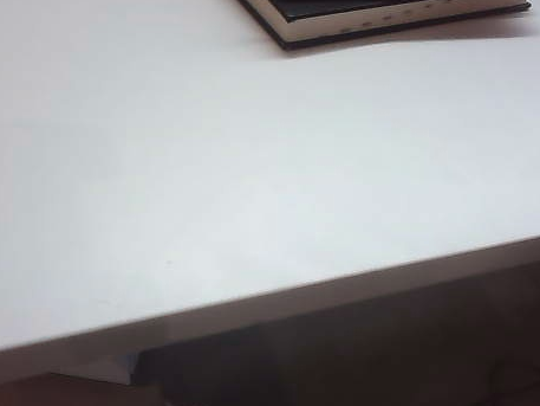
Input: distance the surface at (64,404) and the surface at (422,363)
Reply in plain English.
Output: The distance is about 0.682 m.
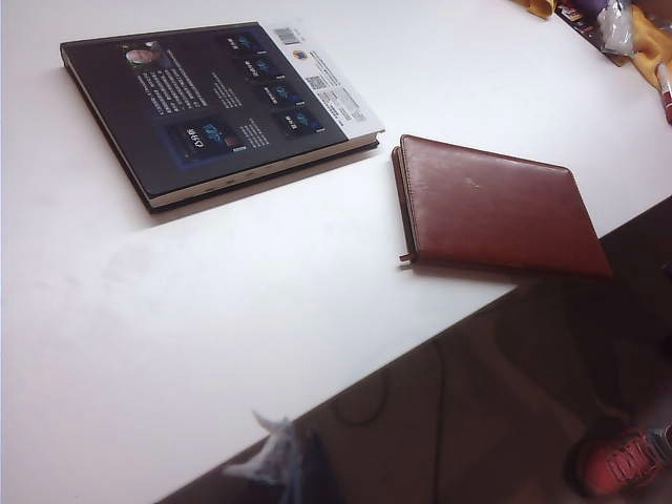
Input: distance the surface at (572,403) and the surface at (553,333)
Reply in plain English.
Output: The distance is about 0.216 m.
